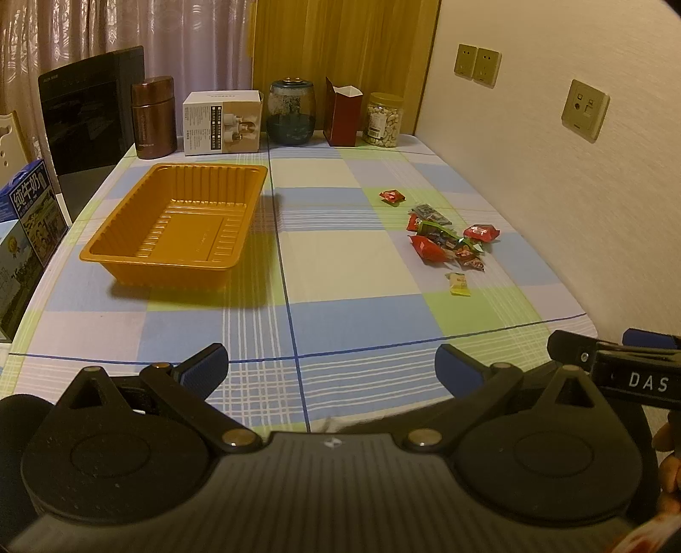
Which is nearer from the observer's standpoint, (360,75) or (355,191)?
(355,191)

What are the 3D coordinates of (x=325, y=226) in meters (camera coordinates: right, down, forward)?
(-0.009, -0.069, 0.508)

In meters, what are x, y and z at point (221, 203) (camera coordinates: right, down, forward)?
(-0.193, -0.117, 0.532)

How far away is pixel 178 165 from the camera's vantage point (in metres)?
0.498

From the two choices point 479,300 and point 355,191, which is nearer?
point 479,300

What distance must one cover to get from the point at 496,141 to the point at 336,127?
389 mm

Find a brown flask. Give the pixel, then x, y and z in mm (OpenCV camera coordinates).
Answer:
(153, 117), at (-415, -355, 599)

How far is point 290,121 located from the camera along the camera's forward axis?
2.350 ft

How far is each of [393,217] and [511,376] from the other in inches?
19.21

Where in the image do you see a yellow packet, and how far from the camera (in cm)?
(459,284), 42.6 cm

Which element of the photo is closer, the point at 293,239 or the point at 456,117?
the point at 293,239

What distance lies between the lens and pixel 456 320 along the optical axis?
38.0cm

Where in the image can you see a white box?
(221, 123)

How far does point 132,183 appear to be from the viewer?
563 mm

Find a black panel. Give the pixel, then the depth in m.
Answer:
[90,111], 0.677 m

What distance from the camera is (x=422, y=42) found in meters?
0.727

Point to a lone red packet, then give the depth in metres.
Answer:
[393,197], 0.576 metres

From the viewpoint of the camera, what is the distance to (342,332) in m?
0.355

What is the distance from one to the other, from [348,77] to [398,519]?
0.939m

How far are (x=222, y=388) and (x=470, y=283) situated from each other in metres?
0.359

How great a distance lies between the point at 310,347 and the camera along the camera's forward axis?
33.4 centimetres

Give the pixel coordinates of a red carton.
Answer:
[341, 113]

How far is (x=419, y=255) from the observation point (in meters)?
0.474
